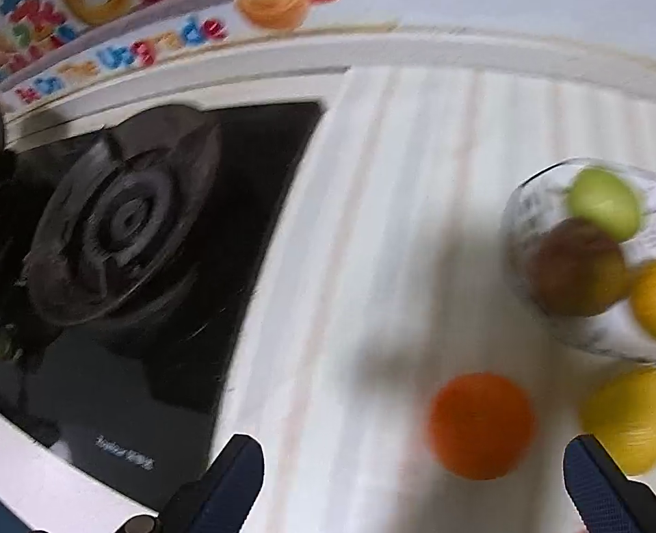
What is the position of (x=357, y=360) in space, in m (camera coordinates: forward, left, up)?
(0.284, -0.020, -0.064)

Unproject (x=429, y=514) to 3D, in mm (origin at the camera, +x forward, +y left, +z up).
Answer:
(224, -59, -155)

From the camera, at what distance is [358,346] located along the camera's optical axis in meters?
0.29

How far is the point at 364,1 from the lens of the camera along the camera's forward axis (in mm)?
365

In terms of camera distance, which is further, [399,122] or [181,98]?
[181,98]

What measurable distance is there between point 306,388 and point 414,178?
0.19 metres

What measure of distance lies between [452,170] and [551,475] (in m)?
0.25

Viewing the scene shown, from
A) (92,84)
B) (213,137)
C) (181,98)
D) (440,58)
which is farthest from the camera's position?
(92,84)

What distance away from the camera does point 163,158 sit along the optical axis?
1.310ft

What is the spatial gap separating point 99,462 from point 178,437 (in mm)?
97

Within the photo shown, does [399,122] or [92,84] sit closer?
[399,122]

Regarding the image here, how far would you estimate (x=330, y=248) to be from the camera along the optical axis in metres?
0.33

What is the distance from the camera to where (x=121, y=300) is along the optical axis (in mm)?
299

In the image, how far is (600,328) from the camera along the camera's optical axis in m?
0.23

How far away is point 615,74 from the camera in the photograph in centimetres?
32.0

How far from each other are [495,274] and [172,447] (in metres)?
0.28

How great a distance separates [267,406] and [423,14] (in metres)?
0.38

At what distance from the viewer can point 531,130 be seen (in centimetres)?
33.7

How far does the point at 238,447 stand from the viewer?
0.10 meters

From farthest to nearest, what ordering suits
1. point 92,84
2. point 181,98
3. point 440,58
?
1. point 92,84
2. point 181,98
3. point 440,58

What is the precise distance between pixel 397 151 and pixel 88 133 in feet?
1.59

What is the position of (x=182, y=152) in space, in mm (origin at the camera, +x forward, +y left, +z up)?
(368, 138, 108)

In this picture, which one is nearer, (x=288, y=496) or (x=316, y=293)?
(x=288, y=496)
